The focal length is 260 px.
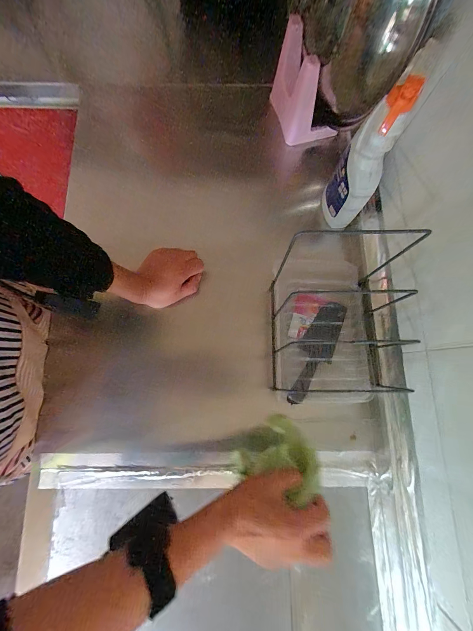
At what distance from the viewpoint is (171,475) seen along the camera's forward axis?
1.283 ft

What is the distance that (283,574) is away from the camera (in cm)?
37.3

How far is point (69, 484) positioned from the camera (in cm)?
38.5

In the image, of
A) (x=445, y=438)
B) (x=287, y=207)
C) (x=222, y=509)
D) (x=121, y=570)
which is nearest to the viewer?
(x=121, y=570)

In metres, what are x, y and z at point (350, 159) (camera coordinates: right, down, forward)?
(0.161, -0.219, 0.368)

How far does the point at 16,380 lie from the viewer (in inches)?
12.23

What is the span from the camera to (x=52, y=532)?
1.227 feet

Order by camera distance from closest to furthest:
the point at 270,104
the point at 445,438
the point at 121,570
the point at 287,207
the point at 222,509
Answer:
the point at 121,570 < the point at 222,509 < the point at 445,438 < the point at 270,104 < the point at 287,207

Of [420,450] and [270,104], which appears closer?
[420,450]

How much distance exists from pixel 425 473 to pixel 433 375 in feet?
0.43

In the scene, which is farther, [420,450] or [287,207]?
[287,207]

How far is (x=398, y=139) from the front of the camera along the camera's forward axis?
37.4 cm

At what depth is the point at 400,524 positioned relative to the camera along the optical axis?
0.35 meters

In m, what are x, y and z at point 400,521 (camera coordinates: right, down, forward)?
(0.222, 0.277, 0.353)

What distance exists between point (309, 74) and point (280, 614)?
2.589ft

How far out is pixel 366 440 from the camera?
408 mm

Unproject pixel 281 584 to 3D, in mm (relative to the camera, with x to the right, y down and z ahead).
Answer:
(64, 380, 369)

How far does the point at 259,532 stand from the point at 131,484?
223 mm

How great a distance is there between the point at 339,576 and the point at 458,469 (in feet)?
0.73

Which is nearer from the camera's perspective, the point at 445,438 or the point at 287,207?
the point at 445,438

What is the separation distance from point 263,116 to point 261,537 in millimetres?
690

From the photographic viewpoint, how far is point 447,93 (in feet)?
1.04

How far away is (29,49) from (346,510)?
1.37 metres
